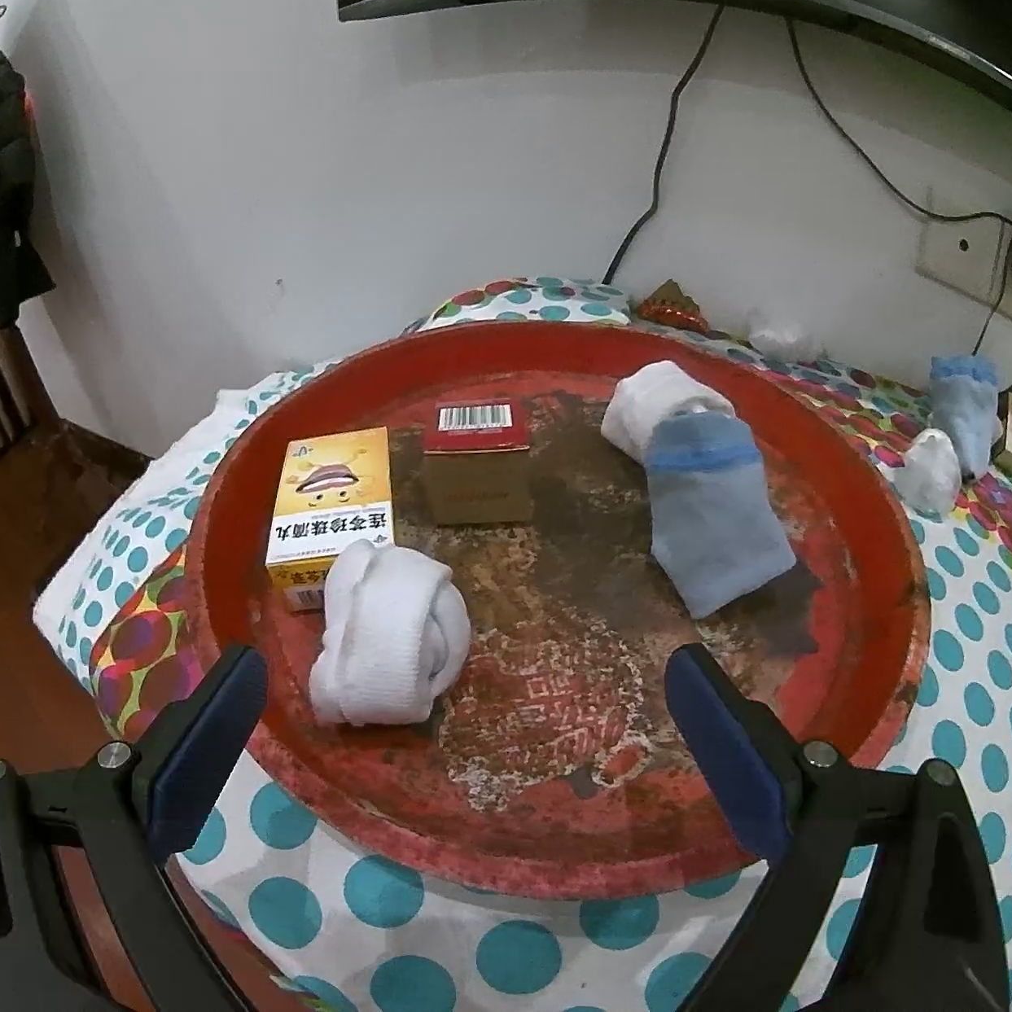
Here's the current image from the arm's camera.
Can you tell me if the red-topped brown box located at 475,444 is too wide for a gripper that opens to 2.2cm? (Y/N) Y
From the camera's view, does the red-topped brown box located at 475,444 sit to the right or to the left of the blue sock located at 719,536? left
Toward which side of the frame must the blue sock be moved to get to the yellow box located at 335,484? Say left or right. left
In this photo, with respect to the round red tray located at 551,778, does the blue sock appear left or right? right
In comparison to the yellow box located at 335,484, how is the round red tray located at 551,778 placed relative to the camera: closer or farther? closer
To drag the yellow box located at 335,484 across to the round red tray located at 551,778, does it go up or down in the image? down
